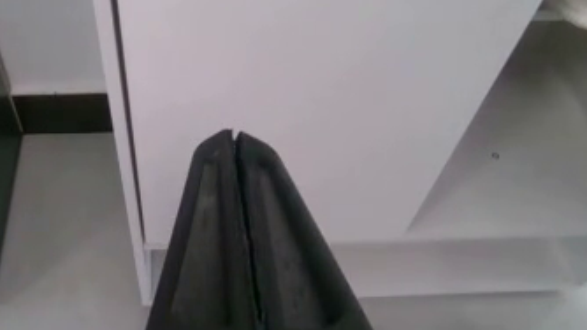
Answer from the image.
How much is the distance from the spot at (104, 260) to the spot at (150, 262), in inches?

That's roughly 5.0in.

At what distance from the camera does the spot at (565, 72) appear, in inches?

Somewhere near 30.4in.

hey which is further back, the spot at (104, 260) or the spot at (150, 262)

The more distant is the spot at (104, 260).

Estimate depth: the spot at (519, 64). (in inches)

That's 30.8in.

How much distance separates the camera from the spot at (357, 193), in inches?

Looks like 21.5in.

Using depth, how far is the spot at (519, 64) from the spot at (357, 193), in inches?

Close to 14.1in.

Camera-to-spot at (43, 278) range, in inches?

Close to 26.7in.

